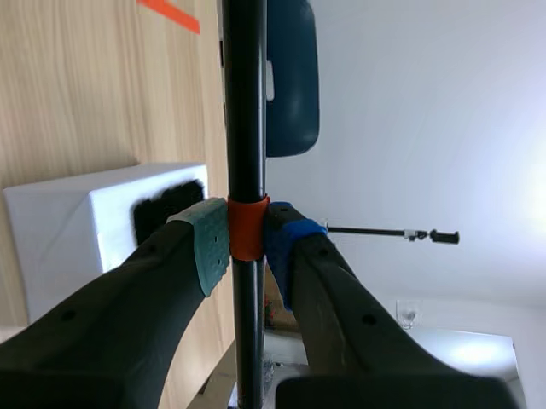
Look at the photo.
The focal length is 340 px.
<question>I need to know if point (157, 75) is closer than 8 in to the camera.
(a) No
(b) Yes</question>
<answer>a</answer>
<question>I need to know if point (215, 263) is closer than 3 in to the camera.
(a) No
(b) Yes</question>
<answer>a</answer>
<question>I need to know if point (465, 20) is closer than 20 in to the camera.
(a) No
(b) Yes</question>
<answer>a</answer>
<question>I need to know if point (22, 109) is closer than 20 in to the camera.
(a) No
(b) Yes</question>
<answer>b</answer>
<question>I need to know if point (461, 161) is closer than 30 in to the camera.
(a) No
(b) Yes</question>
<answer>a</answer>
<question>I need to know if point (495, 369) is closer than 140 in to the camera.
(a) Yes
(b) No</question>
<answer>a</answer>
